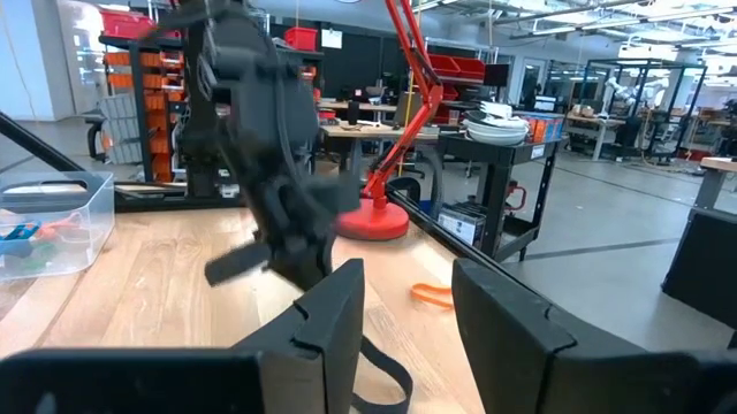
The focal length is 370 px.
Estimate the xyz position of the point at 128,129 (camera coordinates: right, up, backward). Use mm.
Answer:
(-1544, 509, -2362)

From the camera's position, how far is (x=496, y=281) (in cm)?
8.8

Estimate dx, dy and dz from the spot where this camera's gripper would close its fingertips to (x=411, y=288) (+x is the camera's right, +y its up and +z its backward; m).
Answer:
(0.041, -0.080, -0.357)

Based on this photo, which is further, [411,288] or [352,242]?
[352,242]

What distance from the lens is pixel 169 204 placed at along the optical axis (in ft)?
2.15

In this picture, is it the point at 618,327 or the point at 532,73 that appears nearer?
the point at 618,327

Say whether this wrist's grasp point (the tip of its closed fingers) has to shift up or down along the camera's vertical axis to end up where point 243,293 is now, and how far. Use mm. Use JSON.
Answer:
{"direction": "down", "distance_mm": 79}

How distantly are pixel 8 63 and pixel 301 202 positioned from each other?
623.7 centimetres

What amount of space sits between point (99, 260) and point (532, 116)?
6.915ft

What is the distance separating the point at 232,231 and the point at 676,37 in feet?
23.63

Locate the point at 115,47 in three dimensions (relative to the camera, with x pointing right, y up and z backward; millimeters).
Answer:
(-1575, 999, -2285)

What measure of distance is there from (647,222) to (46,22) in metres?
7.18

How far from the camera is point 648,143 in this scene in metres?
5.62

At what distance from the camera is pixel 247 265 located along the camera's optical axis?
0.29 m

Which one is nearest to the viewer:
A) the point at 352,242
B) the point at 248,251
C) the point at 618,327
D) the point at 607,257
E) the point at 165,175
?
the point at 248,251

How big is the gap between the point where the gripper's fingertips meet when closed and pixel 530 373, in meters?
0.05

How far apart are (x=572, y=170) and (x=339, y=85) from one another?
3.50 meters

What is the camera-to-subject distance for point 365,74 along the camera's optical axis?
4.80 meters

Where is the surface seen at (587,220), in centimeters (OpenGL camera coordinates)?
(199.4, -10.3, -339.5)

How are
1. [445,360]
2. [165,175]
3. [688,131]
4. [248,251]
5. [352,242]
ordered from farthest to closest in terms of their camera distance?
[688,131] > [165,175] > [352,242] > [445,360] > [248,251]

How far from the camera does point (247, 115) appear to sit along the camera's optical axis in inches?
10.53

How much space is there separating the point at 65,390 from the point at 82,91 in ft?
21.50

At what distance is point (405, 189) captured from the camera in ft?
2.63

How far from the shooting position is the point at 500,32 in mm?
5438

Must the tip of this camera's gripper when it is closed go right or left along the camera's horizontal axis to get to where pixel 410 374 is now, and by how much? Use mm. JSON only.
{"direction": "right", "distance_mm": 25}

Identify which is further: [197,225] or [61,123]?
[61,123]

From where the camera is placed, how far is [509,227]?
7.988ft
